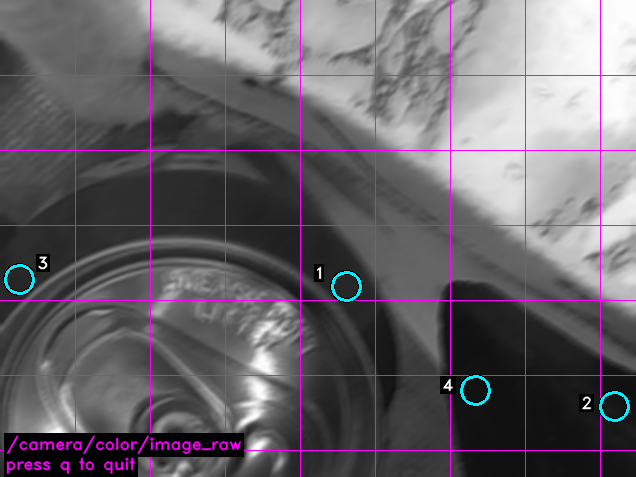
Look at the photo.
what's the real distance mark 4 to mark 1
They're about 2.6 centimetres apart.
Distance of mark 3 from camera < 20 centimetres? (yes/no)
yes
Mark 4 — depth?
Close to 13.1 centimetres.
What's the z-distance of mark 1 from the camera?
I'd estimate 11.9 centimetres.
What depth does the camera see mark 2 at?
I'd estimate 9.4 centimetres.
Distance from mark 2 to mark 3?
That's roughly 7.2 centimetres.
